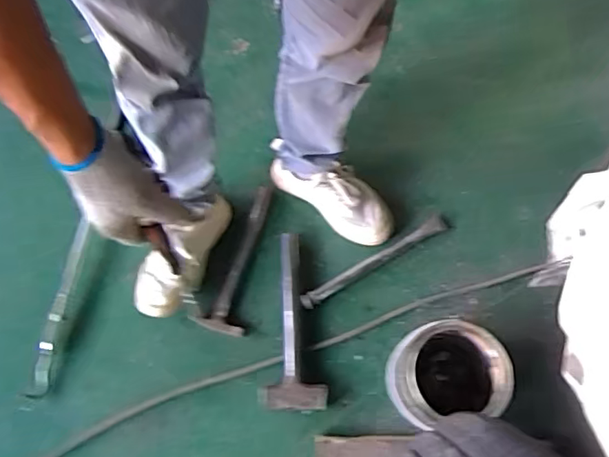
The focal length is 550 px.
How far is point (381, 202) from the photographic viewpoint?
106.2 cm

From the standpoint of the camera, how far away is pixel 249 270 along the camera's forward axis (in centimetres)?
107.6

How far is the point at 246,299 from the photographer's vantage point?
1053mm

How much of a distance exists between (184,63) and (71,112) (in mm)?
267

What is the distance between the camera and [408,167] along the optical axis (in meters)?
1.123

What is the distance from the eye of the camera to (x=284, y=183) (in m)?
1.096

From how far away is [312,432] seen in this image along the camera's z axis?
94.6 centimetres

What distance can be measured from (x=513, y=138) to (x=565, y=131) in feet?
0.451

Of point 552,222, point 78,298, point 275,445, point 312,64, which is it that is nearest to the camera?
point 552,222

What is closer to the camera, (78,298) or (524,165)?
(78,298)

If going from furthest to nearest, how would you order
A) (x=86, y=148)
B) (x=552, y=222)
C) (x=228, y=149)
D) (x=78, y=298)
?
(x=228, y=149)
(x=78, y=298)
(x=552, y=222)
(x=86, y=148)

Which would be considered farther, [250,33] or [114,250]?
[250,33]

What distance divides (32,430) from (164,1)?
73.4 cm

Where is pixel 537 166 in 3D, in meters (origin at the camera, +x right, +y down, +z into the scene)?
(0.524, -0.140, 1.229)

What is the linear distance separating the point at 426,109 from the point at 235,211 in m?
0.475

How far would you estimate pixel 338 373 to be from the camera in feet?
3.198

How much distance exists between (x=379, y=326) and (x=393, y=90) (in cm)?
50.5

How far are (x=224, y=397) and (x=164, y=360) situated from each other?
131 millimetres

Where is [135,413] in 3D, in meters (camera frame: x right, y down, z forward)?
(-0.289, 0.317, 0.969)

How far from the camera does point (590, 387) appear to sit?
0.322m

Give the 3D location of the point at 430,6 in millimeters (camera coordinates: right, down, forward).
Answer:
(297, -523, 1282)

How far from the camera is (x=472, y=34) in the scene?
129.5 centimetres

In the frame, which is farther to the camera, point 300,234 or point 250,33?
point 250,33
